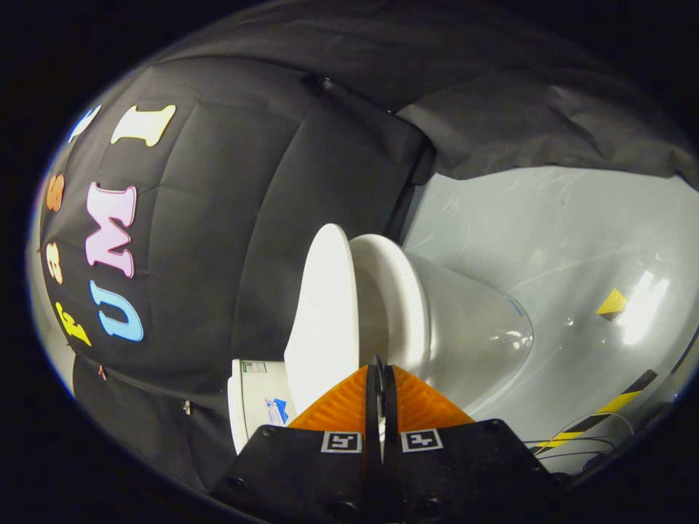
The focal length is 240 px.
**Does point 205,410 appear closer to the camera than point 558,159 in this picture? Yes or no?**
no

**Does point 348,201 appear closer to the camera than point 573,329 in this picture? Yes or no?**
no

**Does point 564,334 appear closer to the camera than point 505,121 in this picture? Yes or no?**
yes

